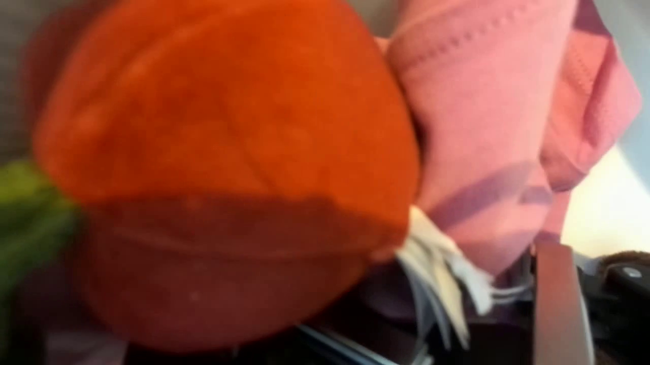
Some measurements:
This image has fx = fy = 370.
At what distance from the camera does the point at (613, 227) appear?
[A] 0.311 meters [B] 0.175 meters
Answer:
[B] 0.175 meters
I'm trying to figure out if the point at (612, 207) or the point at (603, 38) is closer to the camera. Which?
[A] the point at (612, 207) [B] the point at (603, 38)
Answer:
[B] the point at (603, 38)
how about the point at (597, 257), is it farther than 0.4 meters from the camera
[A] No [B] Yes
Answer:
[A] No
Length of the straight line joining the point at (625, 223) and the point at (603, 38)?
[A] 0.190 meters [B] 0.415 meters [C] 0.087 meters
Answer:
[C] 0.087 meters
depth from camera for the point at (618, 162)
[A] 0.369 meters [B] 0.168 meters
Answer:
[B] 0.168 meters
